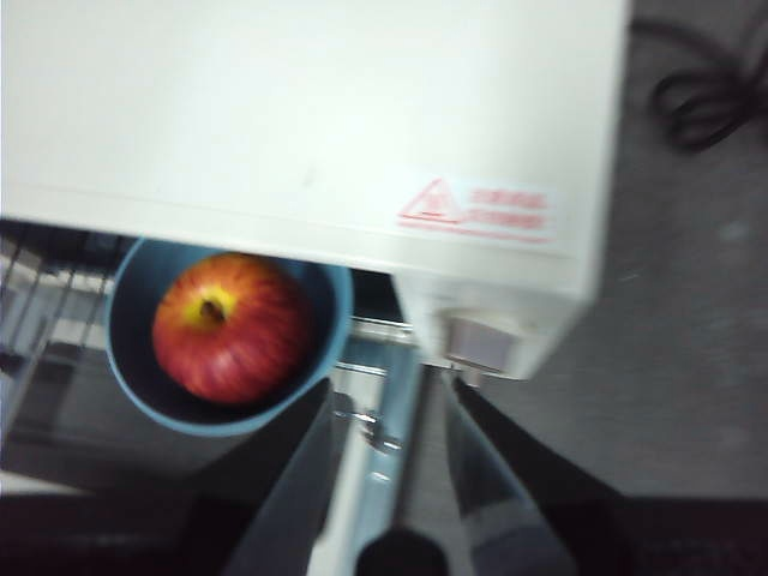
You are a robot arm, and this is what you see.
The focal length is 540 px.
Input: x, y, z in inches of the apple relative to the camera (x right, y down, z forward)?
Output: -2.9, 0.6, 9.7
